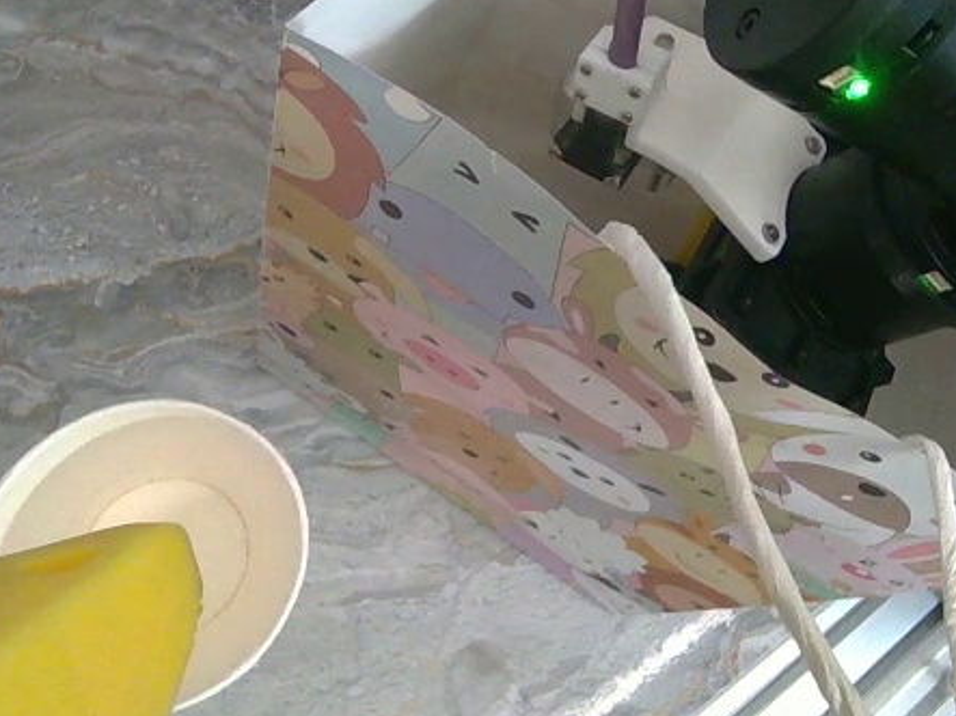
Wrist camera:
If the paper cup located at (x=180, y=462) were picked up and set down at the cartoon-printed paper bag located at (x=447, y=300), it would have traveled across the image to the right.
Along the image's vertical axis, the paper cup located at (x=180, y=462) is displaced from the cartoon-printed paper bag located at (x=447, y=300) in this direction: down.
